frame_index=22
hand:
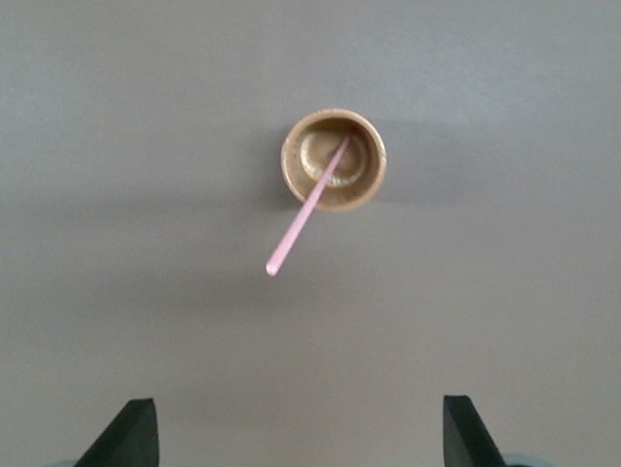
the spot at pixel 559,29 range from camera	48 cm
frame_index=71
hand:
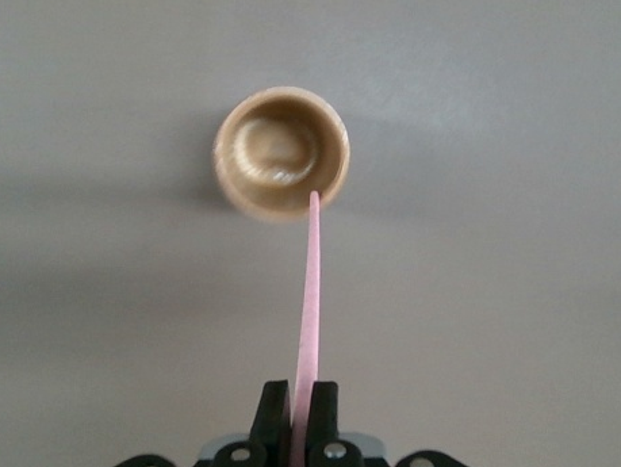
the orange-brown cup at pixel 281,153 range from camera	42 cm
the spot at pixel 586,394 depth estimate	49 cm
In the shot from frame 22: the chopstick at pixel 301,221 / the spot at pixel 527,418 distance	37 cm
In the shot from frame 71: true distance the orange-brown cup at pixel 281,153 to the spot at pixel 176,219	10 cm
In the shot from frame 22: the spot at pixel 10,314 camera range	58 cm
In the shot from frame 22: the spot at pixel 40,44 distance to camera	52 cm
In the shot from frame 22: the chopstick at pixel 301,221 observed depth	38 cm
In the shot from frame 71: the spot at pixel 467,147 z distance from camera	44 cm
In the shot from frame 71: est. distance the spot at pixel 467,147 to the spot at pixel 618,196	15 cm
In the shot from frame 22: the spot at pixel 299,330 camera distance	56 cm
